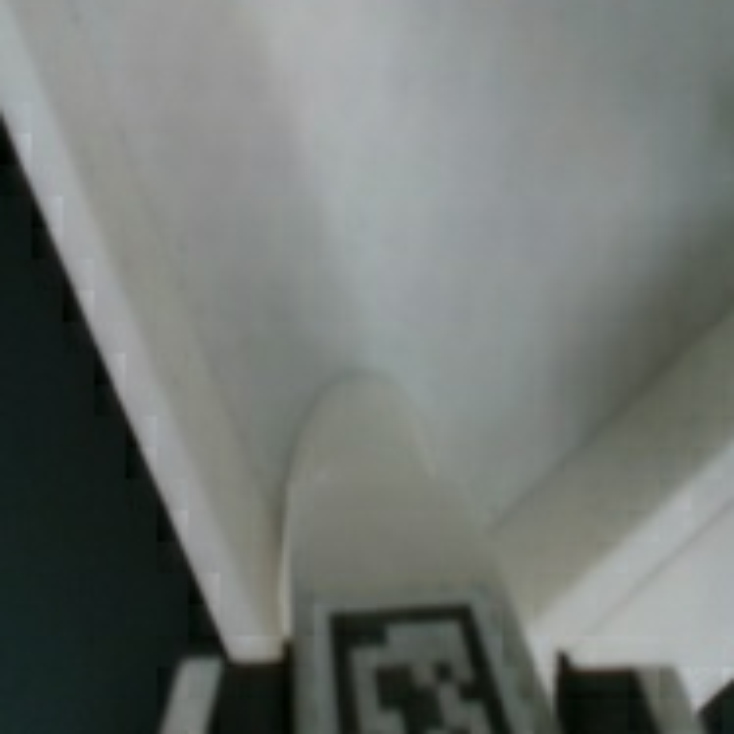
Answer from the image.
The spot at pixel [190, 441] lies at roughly 4.4 in from the camera.
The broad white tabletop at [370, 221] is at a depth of 5.2 in.
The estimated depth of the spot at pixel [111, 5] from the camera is 4.8 in.
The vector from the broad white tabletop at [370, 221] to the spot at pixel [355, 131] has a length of 0.4 in.
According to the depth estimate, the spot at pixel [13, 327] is 5.2 in from the camera.
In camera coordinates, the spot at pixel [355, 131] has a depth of 5.0 in.
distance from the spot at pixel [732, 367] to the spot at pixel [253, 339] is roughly 3.9 in
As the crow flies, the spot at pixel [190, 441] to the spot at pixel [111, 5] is 2.0 in.
